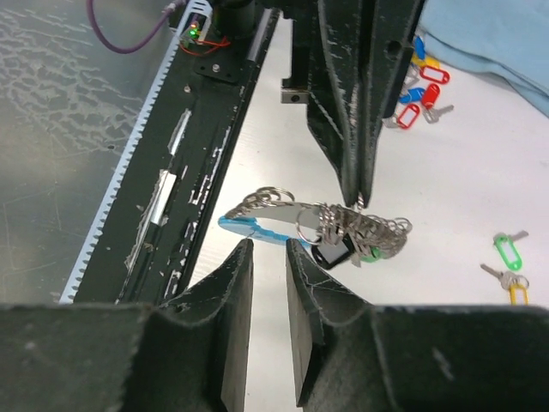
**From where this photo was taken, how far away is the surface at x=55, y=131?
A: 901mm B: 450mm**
B

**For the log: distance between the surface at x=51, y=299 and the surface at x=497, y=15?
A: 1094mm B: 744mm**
B

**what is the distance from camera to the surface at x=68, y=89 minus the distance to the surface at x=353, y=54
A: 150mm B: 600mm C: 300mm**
C

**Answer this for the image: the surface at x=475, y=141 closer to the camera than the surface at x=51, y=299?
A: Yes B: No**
B

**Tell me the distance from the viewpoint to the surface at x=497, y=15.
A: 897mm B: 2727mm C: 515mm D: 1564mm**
C

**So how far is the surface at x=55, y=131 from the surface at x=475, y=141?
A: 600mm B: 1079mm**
A

